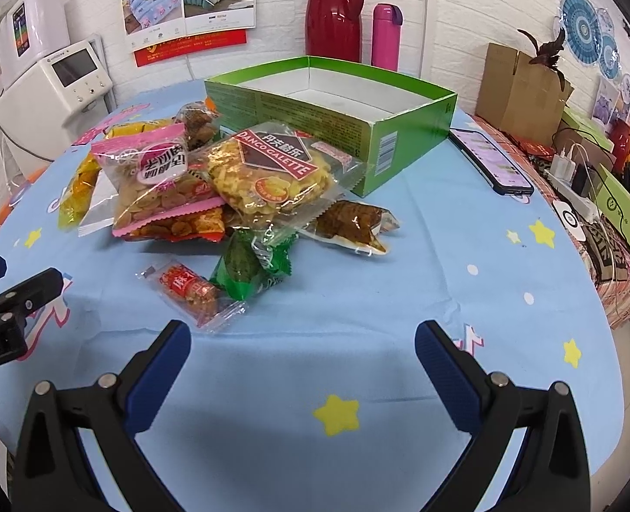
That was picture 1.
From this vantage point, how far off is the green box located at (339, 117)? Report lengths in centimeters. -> Approximately 19.1 centimeters.
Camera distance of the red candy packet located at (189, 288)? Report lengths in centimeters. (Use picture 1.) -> Approximately 14.4 centimeters.
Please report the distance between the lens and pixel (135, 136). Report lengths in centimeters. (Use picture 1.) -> Approximately 14.4 centimeters.
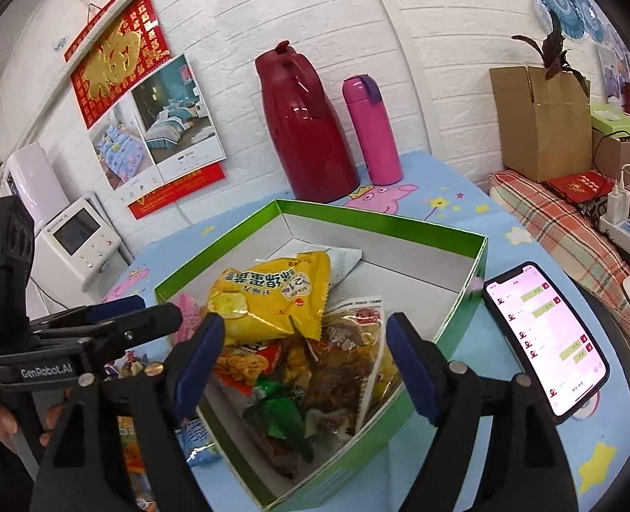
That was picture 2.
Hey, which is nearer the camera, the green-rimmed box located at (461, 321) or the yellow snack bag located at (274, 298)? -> The green-rimmed box.
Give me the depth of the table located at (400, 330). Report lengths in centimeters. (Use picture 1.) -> Approximately 14.9 centimeters.
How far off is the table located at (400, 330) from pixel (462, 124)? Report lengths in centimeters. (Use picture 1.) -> Approximately 38.1 centimeters.
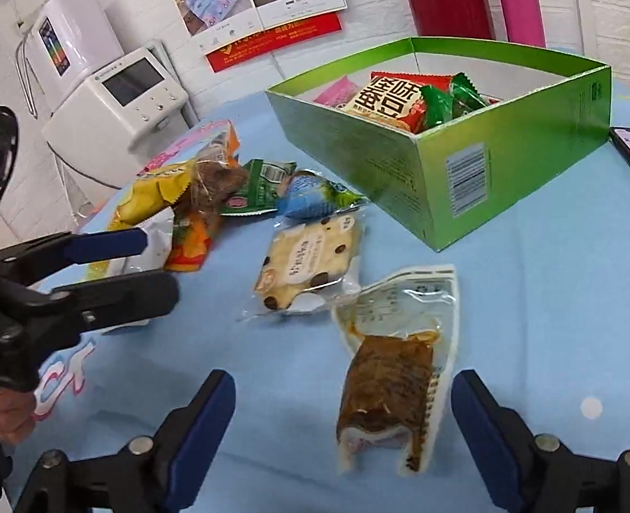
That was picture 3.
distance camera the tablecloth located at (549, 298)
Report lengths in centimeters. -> Approximately 13.1 centimeters.
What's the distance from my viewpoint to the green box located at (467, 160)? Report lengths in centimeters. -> Approximately 15.0 centimeters.
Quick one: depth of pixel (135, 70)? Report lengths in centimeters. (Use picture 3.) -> Approximately 70.2 centimeters.
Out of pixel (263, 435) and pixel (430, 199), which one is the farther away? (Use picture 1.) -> Pixel (430, 199).
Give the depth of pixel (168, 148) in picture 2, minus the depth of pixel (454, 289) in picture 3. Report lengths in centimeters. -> 36.4 centimeters.
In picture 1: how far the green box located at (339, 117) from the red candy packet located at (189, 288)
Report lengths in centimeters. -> Approximately 16.6 centimeters.
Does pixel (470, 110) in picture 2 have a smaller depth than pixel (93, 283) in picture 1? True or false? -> False.
